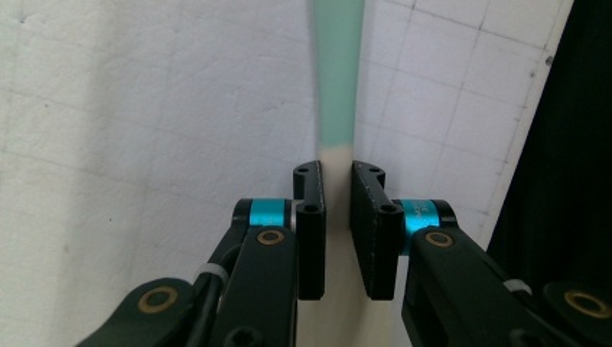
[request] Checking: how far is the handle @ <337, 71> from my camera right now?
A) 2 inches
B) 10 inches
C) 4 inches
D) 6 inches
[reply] C
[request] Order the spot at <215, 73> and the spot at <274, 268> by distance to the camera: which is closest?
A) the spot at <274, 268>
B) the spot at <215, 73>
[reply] A
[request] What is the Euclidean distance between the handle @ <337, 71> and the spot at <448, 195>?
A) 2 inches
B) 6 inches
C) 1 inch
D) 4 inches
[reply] A
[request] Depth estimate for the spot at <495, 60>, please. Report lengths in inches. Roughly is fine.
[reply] 4 inches
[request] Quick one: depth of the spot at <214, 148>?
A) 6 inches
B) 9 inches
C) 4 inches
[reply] C
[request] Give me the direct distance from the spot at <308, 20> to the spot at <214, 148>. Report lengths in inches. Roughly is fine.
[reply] 2 inches
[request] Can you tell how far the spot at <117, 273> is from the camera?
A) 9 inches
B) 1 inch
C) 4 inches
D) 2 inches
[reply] C
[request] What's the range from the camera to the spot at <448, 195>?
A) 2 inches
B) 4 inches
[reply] B
